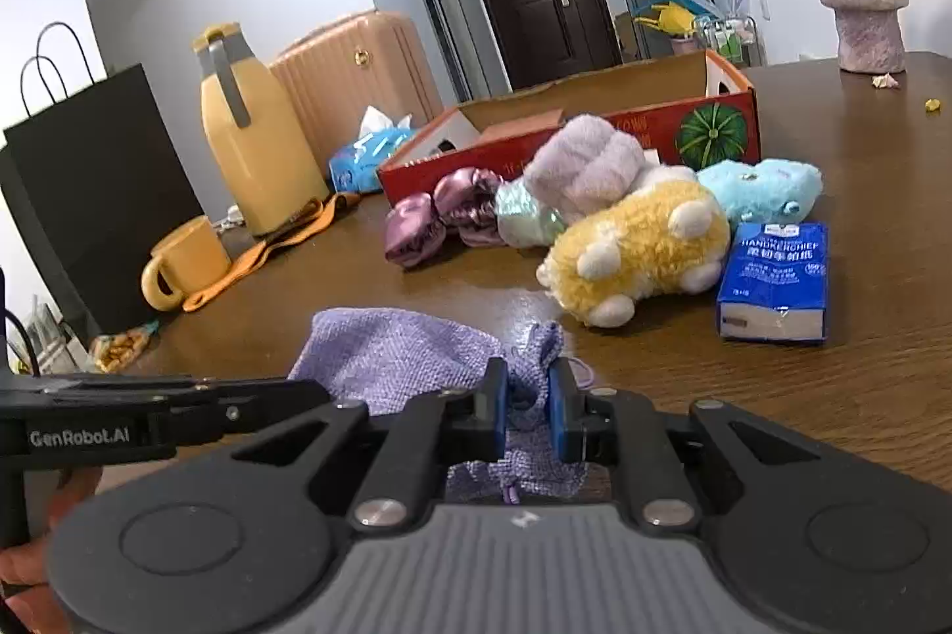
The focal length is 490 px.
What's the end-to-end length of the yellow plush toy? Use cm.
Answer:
Probably 9.7 centimeters.
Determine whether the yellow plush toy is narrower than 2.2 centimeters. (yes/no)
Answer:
No
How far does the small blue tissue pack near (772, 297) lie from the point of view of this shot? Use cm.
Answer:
Roughly 20.2 centimeters from the viewpoint.
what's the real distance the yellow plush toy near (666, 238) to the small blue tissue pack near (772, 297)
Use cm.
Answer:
Close to 6.2 centimeters.
